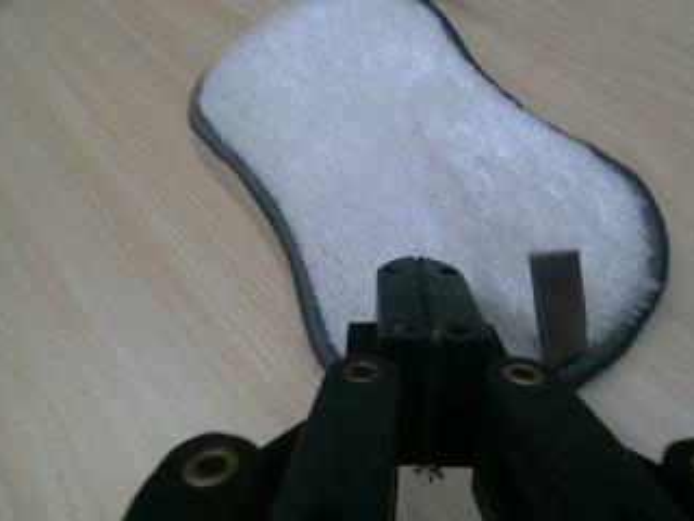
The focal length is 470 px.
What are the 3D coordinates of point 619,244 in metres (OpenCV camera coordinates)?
(0.076, -0.005, 0.128)

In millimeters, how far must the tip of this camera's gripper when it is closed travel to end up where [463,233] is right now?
38

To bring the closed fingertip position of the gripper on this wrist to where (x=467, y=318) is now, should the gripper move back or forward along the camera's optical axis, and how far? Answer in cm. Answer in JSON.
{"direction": "back", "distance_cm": 3.3}

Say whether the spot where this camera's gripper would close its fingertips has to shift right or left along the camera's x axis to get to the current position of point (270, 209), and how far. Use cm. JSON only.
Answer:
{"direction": "left", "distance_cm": 3.9}

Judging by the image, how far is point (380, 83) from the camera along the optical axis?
0.170 m

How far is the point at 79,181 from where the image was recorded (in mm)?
177

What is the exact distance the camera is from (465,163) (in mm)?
148

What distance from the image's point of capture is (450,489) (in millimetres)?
102

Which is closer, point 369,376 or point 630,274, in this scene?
point 369,376

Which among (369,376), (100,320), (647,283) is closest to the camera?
(369,376)

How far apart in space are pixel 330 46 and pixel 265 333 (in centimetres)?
11.5

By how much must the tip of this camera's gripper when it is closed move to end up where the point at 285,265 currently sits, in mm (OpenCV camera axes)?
(-33, -5, 34)

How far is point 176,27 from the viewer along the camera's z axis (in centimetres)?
21.3

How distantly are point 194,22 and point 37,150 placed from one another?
0.085 meters

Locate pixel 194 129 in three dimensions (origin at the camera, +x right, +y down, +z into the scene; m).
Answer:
(-0.057, -0.049, 0.178)

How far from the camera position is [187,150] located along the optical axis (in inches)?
6.91

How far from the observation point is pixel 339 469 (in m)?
0.052

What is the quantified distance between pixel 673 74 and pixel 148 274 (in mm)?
190

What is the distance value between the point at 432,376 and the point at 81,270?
13.1cm

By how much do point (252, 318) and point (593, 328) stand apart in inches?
3.69

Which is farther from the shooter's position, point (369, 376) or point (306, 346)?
point (306, 346)

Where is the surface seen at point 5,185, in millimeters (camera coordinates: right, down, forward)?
(-128, -28, 182)

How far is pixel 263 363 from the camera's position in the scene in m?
0.133

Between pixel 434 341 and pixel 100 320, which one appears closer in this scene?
pixel 434 341

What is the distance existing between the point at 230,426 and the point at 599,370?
96 millimetres

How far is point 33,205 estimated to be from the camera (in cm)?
17.5

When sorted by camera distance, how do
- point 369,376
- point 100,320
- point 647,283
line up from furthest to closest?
point 100,320
point 647,283
point 369,376
